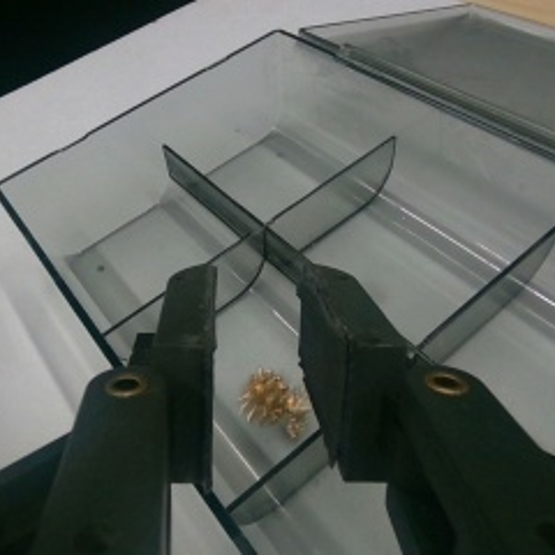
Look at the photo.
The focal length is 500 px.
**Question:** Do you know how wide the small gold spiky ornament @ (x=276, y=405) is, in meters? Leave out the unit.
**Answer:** 0.012

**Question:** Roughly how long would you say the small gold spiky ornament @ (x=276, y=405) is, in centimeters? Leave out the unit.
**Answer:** 2.0

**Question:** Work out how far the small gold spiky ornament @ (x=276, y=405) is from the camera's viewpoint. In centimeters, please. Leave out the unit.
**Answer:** 14.3

